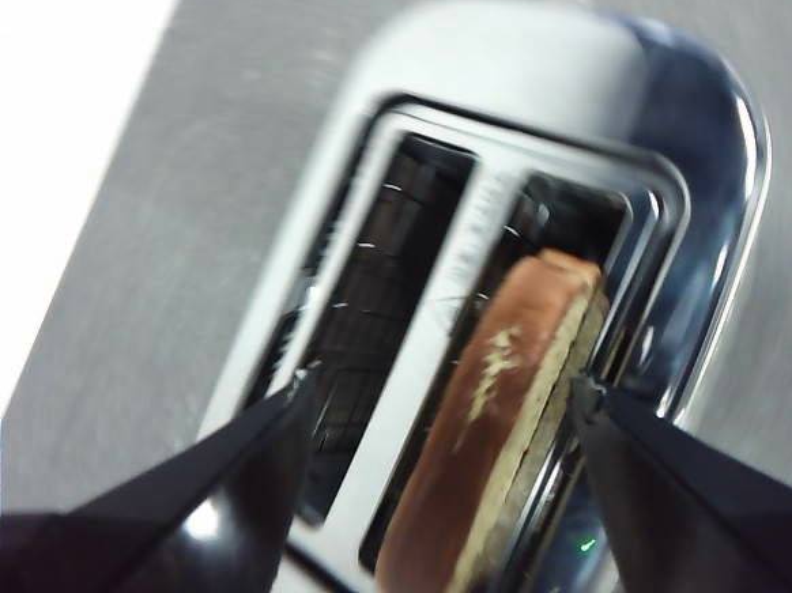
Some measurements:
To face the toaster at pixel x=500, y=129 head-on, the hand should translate 2 centimeters right and 4 centimeters up.
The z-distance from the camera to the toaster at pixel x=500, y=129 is 21 centimeters.
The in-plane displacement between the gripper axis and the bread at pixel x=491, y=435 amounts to 1 centimeter right and 2 centimeters down.
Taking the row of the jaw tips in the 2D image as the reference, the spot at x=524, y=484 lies below it.
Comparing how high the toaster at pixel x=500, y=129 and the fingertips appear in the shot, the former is higher.
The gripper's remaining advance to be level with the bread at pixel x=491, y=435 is 1 centimeter.
